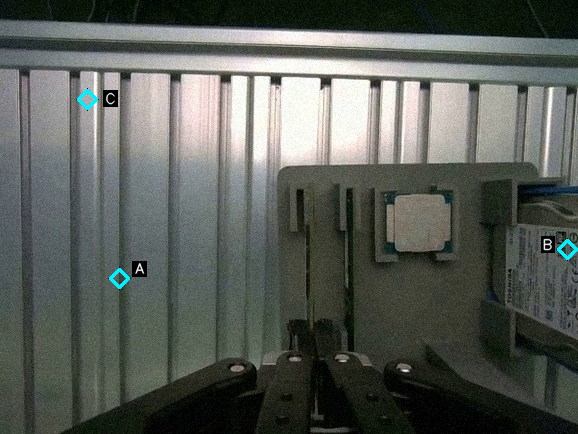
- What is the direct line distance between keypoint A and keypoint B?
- 307 mm
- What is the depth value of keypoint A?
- 284 mm
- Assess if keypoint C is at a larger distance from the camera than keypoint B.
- Yes
